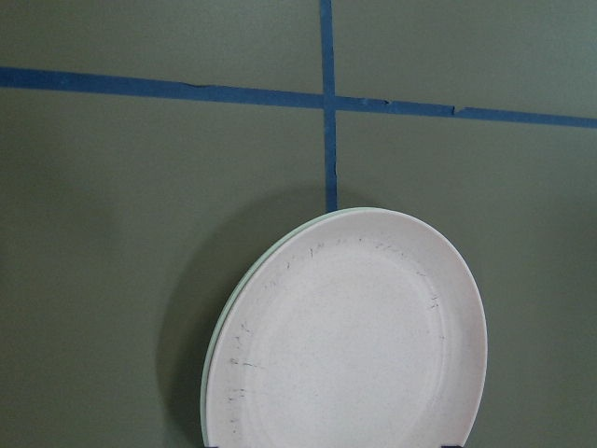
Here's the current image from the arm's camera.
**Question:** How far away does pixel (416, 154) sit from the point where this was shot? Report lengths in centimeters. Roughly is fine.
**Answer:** 35 centimeters

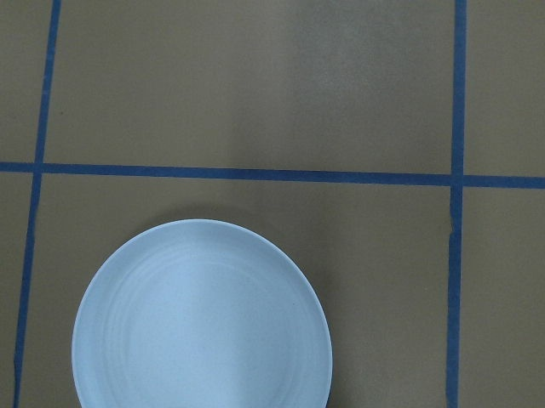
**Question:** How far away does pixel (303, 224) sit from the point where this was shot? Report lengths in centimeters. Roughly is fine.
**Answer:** 36 centimeters

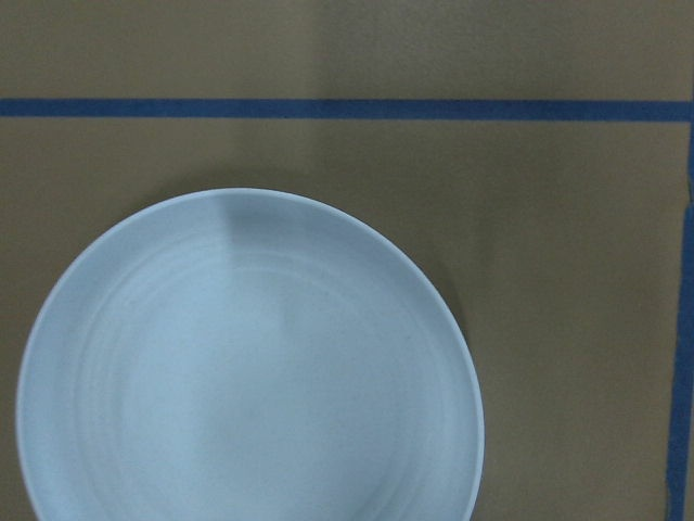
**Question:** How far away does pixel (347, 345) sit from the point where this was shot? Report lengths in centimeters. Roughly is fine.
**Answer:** 26 centimeters

